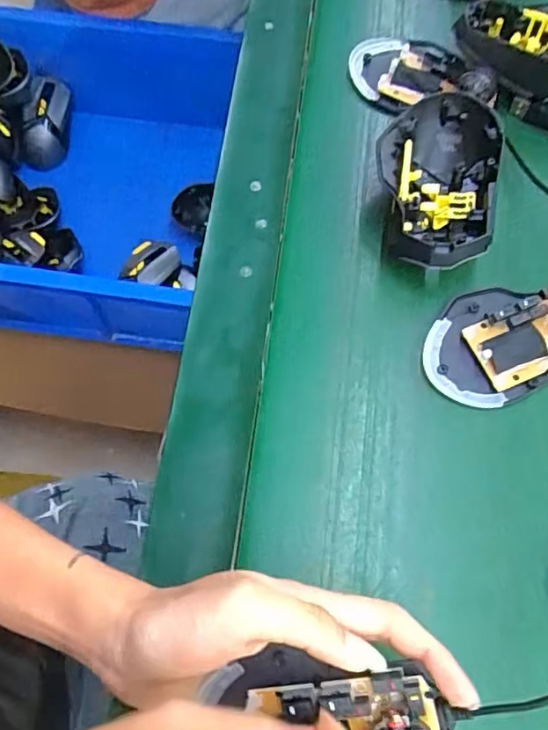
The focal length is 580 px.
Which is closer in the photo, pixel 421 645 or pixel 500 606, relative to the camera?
pixel 421 645

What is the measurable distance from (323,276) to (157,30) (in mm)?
539

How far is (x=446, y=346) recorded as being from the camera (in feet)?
1.172

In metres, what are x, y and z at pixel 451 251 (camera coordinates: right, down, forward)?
(0.105, -0.066, 0.349)

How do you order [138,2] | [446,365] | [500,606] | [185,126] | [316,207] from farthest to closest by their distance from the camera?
[185,126], [138,2], [316,207], [446,365], [500,606]

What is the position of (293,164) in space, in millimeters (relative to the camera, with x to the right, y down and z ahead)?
(14, -141, 422)

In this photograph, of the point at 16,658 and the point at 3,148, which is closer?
the point at 16,658

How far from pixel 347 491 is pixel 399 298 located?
0.426 ft

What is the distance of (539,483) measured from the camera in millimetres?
329

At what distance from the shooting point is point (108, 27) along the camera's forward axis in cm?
76.0

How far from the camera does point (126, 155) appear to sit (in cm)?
86.2

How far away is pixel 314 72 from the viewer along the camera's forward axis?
0.456 meters

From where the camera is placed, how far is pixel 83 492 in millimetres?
428

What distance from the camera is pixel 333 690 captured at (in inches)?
9.33

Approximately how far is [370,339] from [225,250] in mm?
114

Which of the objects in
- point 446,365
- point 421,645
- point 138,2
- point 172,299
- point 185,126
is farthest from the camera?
point 185,126

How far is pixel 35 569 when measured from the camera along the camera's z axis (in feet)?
0.849

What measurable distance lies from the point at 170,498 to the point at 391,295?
0.188 meters

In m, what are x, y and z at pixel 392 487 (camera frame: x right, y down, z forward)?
(0.068, 0.071, 0.327)

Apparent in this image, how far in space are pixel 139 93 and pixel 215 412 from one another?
67.4cm

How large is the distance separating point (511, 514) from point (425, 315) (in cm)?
13.0

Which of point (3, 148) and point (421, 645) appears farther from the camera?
point (3, 148)

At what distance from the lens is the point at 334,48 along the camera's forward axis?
1.512 ft
